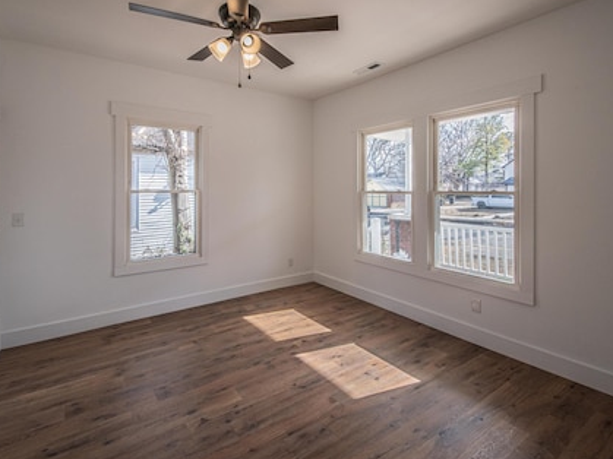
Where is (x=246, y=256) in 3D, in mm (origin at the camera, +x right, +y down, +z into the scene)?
(-808, 341, 4600)

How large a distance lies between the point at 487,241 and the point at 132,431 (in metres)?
3.16

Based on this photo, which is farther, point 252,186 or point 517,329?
point 252,186

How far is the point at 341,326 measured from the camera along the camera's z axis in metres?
3.64

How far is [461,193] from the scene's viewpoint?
133 inches

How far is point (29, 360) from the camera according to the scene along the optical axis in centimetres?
286

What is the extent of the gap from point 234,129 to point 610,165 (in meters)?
3.66

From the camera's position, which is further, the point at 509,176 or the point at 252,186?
the point at 252,186

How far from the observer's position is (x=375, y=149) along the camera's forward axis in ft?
14.4

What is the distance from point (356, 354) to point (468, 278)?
128 centimetres

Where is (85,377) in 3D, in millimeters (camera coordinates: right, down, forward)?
(-1685, 1118, 2631)

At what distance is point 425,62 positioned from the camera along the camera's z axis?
353 centimetres

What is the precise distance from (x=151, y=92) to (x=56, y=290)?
7.31 feet

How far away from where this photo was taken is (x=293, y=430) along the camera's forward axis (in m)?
2.12

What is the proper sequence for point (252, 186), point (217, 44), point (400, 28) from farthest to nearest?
1. point (252, 186)
2. point (400, 28)
3. point (217, 44)

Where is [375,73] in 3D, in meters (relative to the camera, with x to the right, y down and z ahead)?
(0.78, -1.81, 3.95)

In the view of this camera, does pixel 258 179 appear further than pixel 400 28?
Yes

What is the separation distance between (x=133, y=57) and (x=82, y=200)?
5.00 ft

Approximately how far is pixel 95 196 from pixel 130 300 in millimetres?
1163

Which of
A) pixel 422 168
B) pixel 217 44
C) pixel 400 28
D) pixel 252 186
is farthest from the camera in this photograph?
pixel 252 186

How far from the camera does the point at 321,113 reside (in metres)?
4.97

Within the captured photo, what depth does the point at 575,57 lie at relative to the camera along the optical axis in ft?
8.30

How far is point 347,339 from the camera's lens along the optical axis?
3342 millimetres
